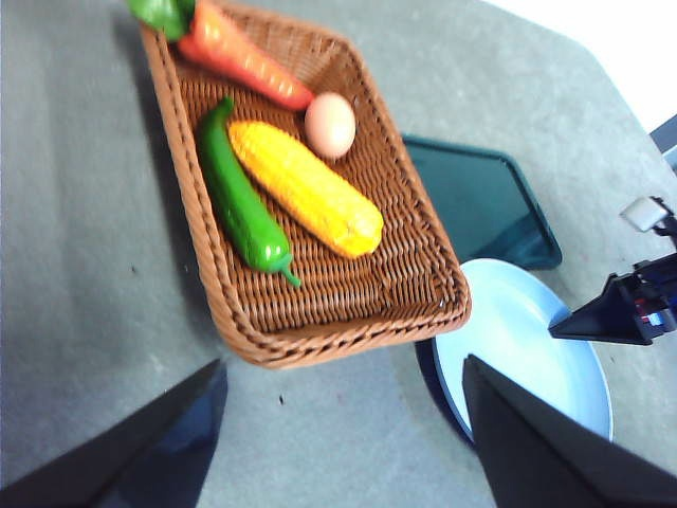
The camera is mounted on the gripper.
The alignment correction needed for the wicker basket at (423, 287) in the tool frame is 5.9 cm to the right and 8.4 cm down.
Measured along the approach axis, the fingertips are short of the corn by 23.7 cm.
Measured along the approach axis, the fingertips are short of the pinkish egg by 30.4 cm.
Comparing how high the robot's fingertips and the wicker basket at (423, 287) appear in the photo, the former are lower.
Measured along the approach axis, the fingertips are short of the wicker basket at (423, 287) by 23.6 cm.
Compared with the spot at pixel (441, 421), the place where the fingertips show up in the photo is higher.
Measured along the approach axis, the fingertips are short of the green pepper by 20.7 cm.
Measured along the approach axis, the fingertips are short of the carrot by 29.6 cm.
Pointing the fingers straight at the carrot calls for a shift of 7.9 cm to the left and 8.2 cm up.
